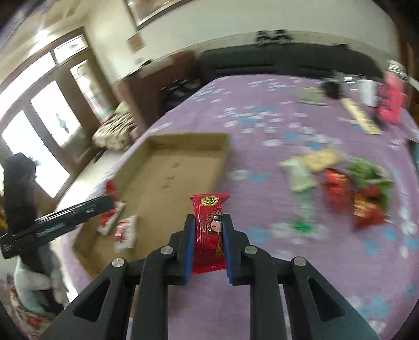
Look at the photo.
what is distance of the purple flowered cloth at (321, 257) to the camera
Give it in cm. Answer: It's 13.6 cm away.
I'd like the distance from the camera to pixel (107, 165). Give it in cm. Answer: It's 204.7 cm away.
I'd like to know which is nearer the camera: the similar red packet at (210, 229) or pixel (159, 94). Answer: the similar red packet at (210, 229)
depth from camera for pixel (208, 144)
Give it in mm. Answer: It's 300 mm away.
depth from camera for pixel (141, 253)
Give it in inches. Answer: About 7.9 in from the camera.
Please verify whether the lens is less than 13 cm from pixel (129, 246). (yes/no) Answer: no
